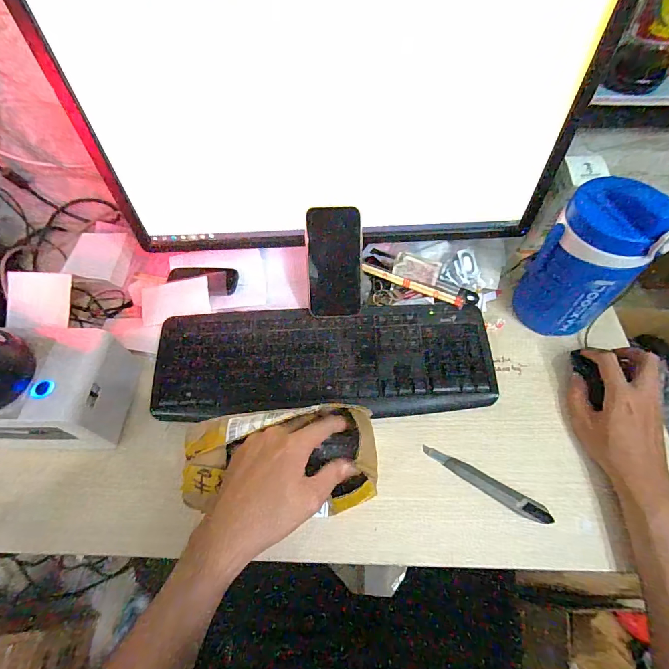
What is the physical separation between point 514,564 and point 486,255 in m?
0.416

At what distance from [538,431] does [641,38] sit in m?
0.461

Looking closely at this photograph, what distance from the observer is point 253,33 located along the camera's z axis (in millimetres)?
452

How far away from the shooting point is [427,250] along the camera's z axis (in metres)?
0.585

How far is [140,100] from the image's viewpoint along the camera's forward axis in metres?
0.428

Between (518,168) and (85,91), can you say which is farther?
(518,168)

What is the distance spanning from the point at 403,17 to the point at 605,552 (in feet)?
2.070

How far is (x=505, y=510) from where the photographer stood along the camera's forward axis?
0.432m

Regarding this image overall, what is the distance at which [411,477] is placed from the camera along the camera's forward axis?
0.460 meters

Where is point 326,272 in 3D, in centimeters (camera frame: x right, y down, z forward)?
(-1.0, -8.4, 52.0)

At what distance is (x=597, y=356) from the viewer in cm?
47.7

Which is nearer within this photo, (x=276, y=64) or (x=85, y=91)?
(x=85, y=91)

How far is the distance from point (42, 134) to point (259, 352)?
447mm

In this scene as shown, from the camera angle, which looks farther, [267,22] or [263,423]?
[267,22]

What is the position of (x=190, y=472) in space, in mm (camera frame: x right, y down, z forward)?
(-144, 138, 382)

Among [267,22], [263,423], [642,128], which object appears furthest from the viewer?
[642,128]

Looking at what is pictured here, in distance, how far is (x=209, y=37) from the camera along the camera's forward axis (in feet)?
1.415

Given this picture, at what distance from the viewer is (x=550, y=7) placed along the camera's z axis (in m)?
0.376

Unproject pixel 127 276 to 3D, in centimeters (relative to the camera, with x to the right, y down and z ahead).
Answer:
(-33.9, -9.5, 62.4)

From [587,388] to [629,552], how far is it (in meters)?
0.183

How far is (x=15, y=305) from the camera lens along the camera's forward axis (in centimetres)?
48.4

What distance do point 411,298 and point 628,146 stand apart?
0.361 m

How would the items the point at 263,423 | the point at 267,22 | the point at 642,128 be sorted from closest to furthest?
the point at 263,423
the point at 267,22
the point at 642,128
